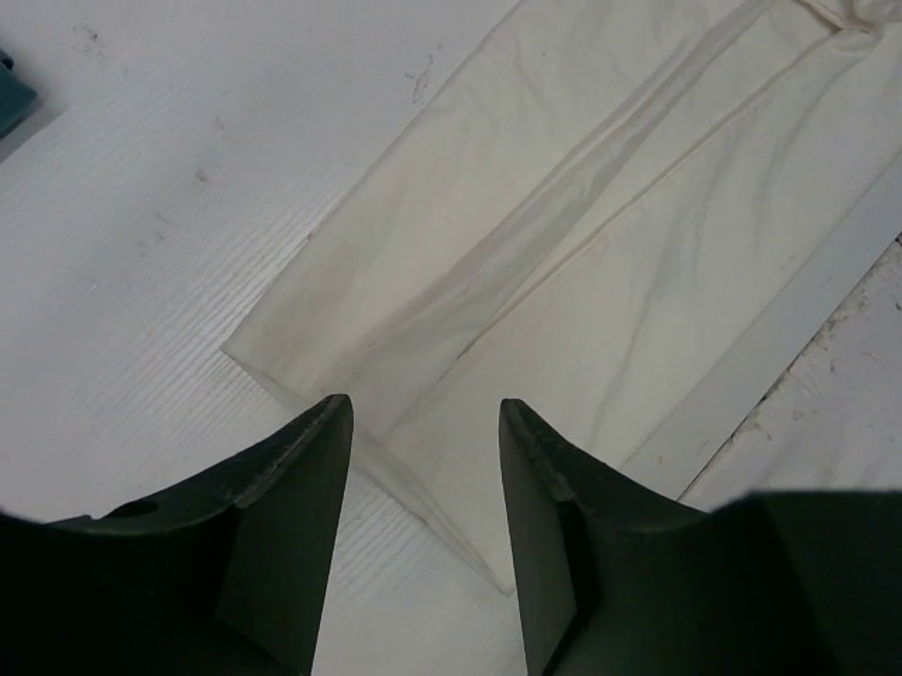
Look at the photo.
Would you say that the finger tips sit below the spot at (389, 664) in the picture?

no

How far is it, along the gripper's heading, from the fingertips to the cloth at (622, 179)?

0.208 meters

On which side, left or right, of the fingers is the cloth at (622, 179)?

right

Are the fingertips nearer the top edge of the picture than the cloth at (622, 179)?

no

